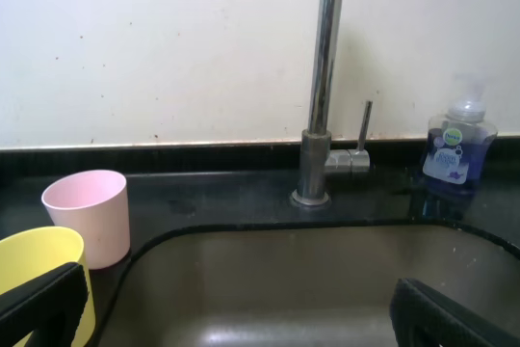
- left or right for the pink cup at (x=88, y=217)
1) right
2) left
- 2
- Does the faucet at (x=322, y=107) appear on the left or right relative to the tool tip?
1) right
2) left
- 1
- gap between jaw tips and the blue soap bottle at (x=456, y=145)?
1) 42.7 cm
2) 88.3 cm
3) 61.4 cm
4) 127.1 cm
- 1
- Find the left/right offset of the yellow cup at (x=28, y=255) relative to the tips of the gripper.
1) 17.0 cm right
2) 17.0 cm left
- 2
- How far to go forward till I'm level with the faucet at (x=322, y=107)?
1) 88.4 cm
2) 29.0 cm
3) 42.1 cm
4) 61.0 cm
- 2
- Ignoring left-right and up-down, how far ahead of the fingers along the approach axis is the yellow cup at (x=28, y=255)?
1) 34.4 cm
2) 24.0 cm
3) 16.8 cm
4) 11.7 cm
- 4
- how far do I still have to push forward to be even with the pink cup at (x=88, y=217)
1) 16.3 cm
2) 9.2 cm
3) 2.9 cm
4) 5.2 cm
- 1
